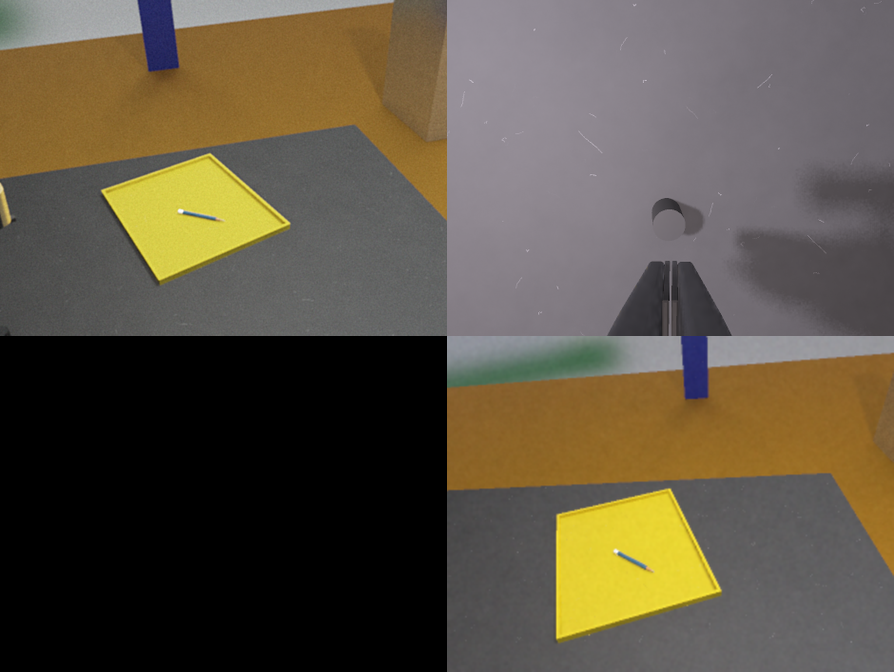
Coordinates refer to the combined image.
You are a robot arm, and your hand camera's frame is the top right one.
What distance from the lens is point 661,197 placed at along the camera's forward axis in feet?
0.776

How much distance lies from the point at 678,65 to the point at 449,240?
0.191m

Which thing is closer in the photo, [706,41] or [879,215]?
[706,41]

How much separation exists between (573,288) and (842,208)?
0.652ft

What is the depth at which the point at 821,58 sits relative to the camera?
22.9 cm

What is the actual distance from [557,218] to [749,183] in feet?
0.437

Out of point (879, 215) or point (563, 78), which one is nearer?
point (563, 78)

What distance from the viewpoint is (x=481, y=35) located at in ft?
0.694

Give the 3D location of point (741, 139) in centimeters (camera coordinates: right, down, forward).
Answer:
(4.8, -1.9, 23.4)

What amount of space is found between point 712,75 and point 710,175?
6.6 cm

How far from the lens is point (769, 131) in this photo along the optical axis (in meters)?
0.235

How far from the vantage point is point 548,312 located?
9.59 inches

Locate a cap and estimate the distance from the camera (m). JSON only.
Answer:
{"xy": [668, 219], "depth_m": 0.210}

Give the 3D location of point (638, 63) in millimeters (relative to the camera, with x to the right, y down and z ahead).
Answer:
(-20, -67, 221)

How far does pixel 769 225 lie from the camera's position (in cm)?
24.5

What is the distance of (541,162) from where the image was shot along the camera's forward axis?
0.744ft

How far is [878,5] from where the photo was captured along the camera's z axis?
0.743ft
